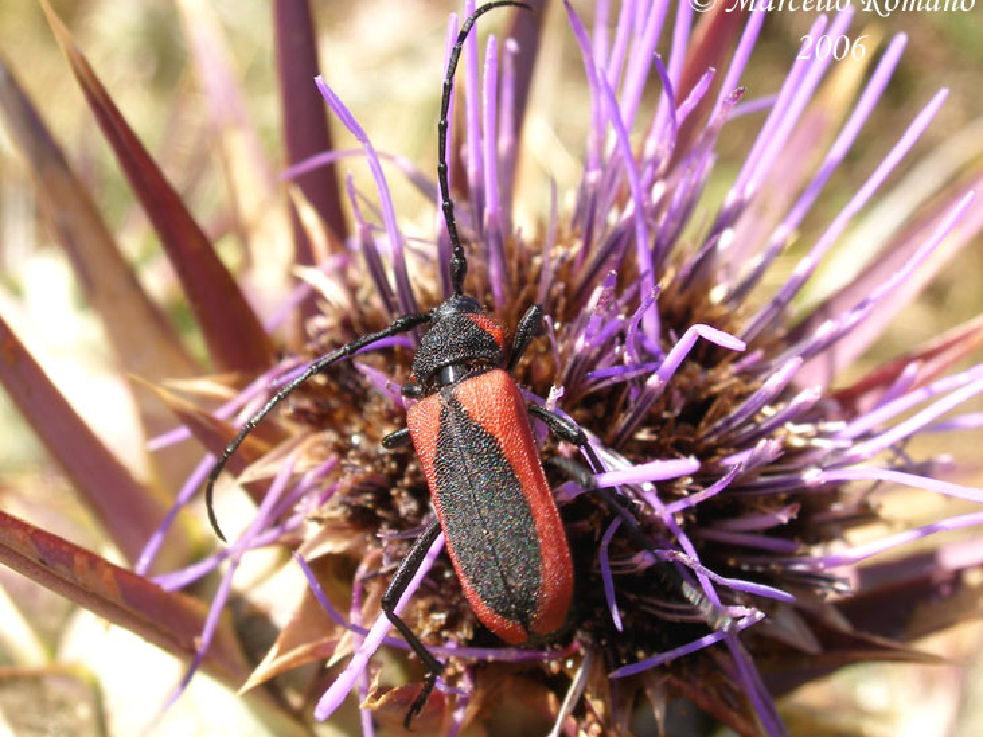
Give an estimate of the overall length of the longhorn beetle at <471, 452>. Tell me briefly.
Answer: Estimated 1 in.
What distance separates the longhorn beetle at <471, 452> from the camera? Tell me briefly.
Answer: About 3 in from the camera.
